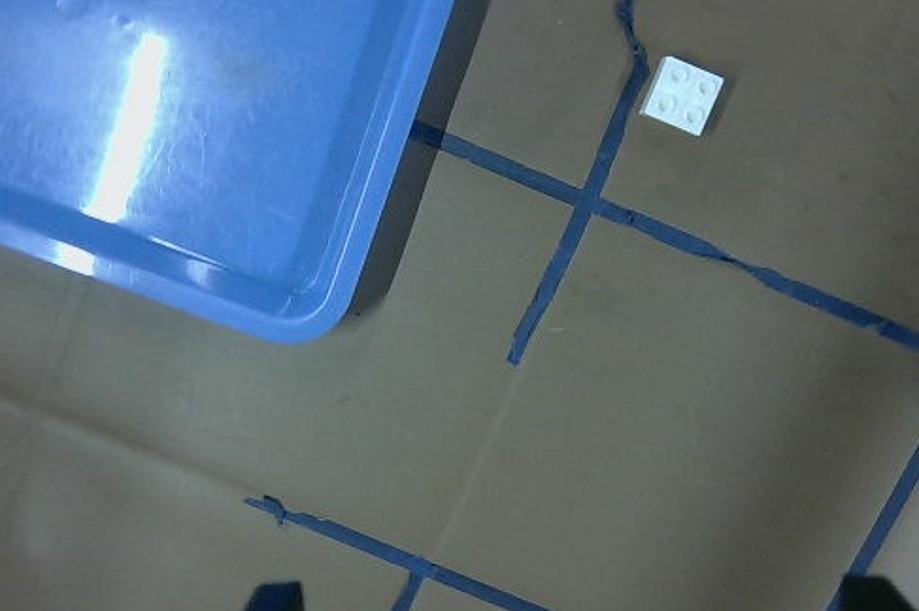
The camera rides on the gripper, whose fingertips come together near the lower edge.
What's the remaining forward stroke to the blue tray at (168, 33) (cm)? roughly 32.8 centimeters
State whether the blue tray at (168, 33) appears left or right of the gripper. left
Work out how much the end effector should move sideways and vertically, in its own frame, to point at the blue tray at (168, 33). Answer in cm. left 19.4 centimeters, then up 16.4 centimeters
